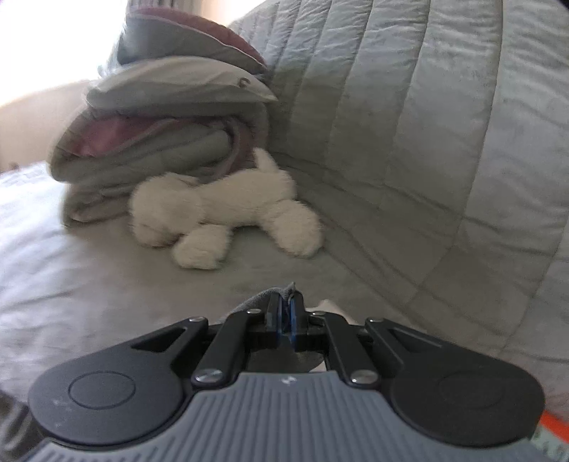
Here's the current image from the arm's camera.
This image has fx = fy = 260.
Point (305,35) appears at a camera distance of 0.511 m.
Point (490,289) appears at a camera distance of 0.233 m.
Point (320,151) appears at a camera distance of 0.486 m.
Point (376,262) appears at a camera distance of 0.340 m.
